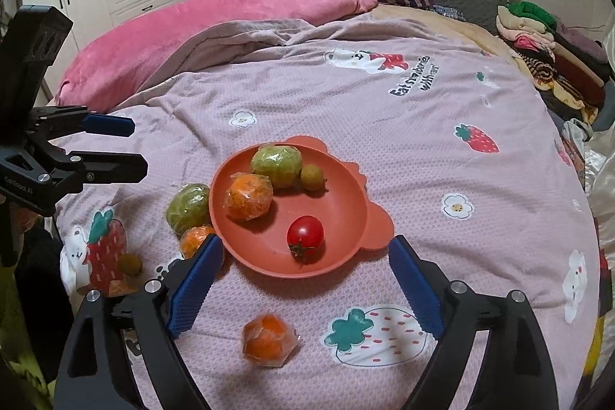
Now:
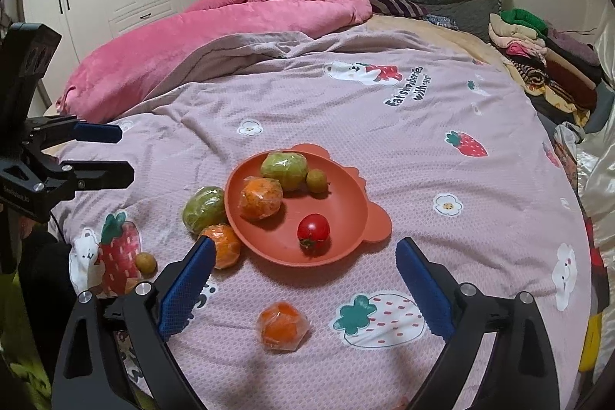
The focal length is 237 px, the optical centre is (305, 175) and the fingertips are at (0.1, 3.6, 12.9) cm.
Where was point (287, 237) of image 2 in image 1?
[276, 242]
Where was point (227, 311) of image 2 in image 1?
[210, 320]
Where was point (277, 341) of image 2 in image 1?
[259, 358]
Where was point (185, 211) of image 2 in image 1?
[169, 210]
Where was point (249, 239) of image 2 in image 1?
[232, 244]
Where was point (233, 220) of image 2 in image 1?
[216, 223]
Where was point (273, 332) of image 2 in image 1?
[255, 349]
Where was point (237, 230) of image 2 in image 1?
[220, 233]
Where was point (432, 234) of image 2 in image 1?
[440, 241]
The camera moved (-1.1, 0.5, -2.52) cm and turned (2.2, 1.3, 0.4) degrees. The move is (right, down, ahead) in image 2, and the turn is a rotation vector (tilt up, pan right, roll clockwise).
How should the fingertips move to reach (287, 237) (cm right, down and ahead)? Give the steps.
In image 1: (276, 242)
Lens distortion: small
Without the rotation = (276, 242) rotated by (-2.2, -1.3, -0.4) degrees = (271, 252)
Disparity in x = 271 - 287 = -16 px
Pixels from centre = 271 - 305 = -34 px
Depth = (focal length · move right - pixels from centre · move ahead) / disparity = (237 · (-1.1) - (-34) · (-2.52)) / (-16) = (-260.7 - 85.68) / (-16) = -346.38 / (-16) = 21.6 cm
Right of the camera = (x - centre x) · depth / focal length = (287 - 305) · 21.6 / 237 = -1.6 cm
Down from the camera = (y - centre y) · depth / focal length = (237 - 175) · 21.6 / 237 = 5.7 cm
From the fingertips = (right, down, depth) - fingertips = (-1.6, 5.7, 21.6) - (0.1, 3.6, 12.9) = (-1.7, 2.1, 8.7) cm
Is that point where the fingertips would close? no
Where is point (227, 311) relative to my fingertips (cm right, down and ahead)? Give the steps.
In image 1: (210, 320)
Lens distortion: too large to triangulate
Depth ≈ 17.3 cm
Right of the camera ≈ -6.8 cm
Down from the camera ≈ 11.8 cm
From the fingertips = (right, down, depth) - fingertips = (-6.8, 11.8, 17.3) - (0.1, 3.6, 12.9) = (-6.9, 8.2, 4.4) cm
Is that point where the fingertips would close? no
